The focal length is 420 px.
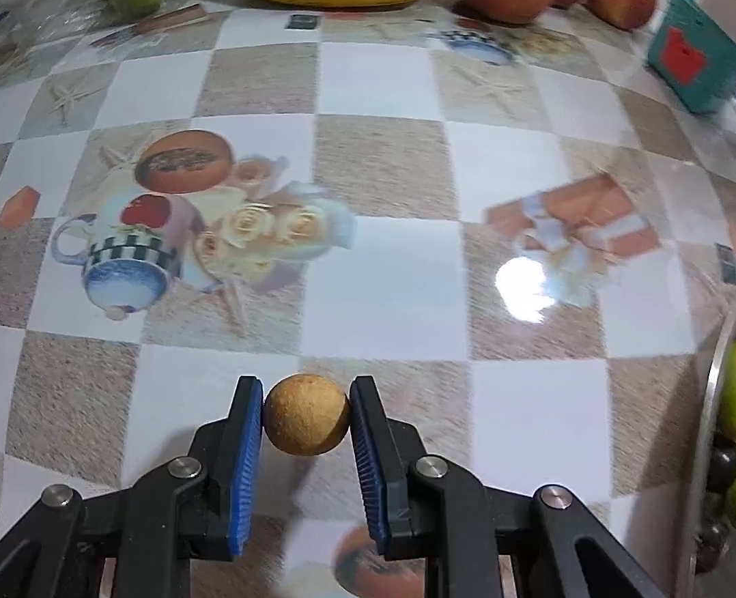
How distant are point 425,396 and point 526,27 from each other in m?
0.272

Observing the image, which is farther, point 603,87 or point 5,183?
point 603,87

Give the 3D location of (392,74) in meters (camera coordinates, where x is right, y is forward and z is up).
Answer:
(0.018, 0.212, 0.126)

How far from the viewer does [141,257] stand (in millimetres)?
165

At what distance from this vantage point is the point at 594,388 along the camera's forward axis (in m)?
0.159

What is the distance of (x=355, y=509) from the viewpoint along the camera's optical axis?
13.8 centimetres

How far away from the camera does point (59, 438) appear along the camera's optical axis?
13.4 centimetres

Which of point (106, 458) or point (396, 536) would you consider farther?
point (106, 458)

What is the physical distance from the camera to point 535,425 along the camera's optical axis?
153 mm

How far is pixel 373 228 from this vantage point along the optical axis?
0.582ft

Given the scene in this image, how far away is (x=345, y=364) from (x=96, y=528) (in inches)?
4.27

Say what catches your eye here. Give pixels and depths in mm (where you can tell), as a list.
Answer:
- teal box (703, 52)
- small tan round fruit (307, 422): 109 mm

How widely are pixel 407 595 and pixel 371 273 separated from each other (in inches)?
5.05

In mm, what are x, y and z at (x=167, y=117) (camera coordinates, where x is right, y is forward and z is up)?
(-107, 194, 100)

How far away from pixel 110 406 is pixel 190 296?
0.058 m

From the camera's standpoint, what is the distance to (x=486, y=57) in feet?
0.740

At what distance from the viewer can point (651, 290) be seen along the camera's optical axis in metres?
0.177
